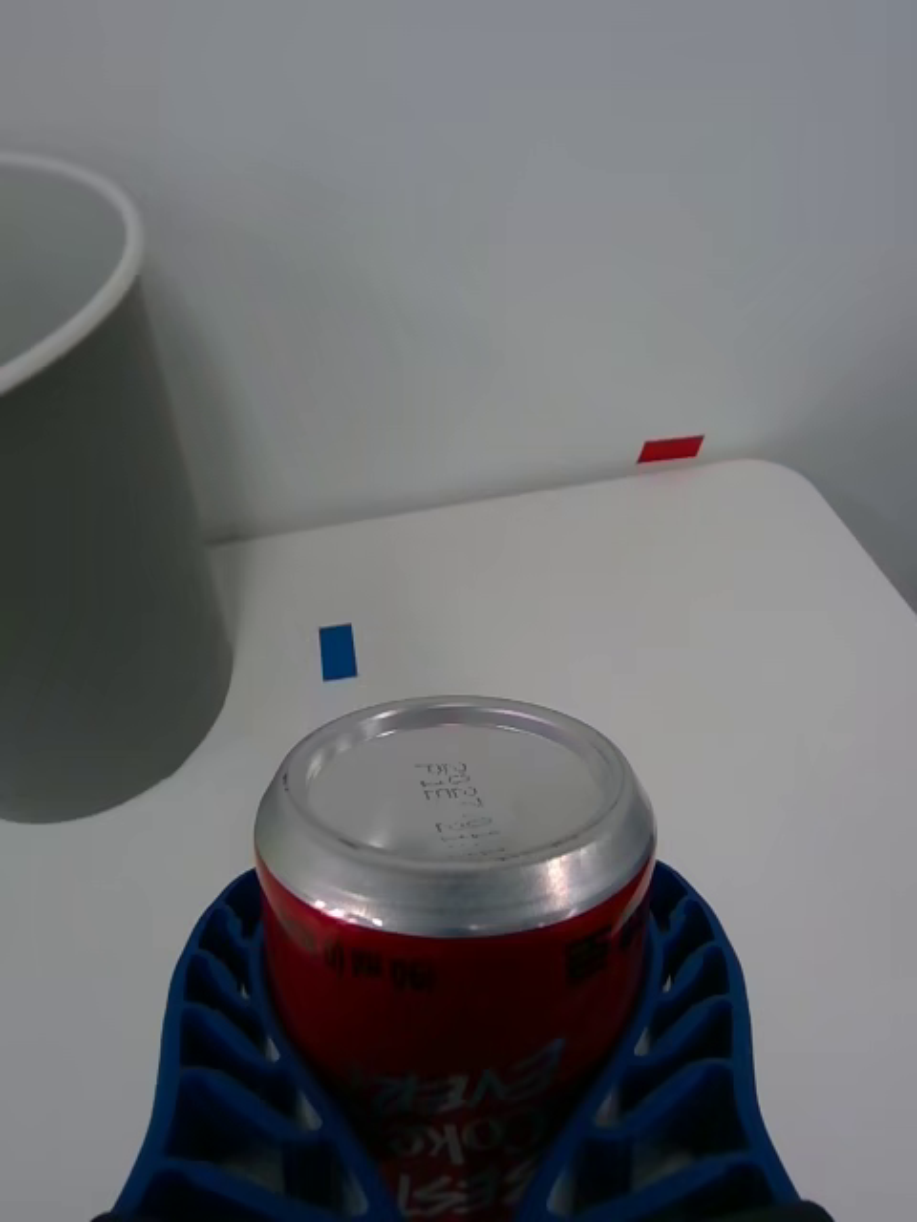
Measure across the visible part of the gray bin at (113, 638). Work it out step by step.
True span ≈ 26.2 cm
Edges: (115, 188), (115, 802)
Span in the image = 802 - 188 = 614 px
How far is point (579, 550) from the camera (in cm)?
46.8
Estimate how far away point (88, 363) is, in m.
0.217
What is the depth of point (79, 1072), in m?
0.291
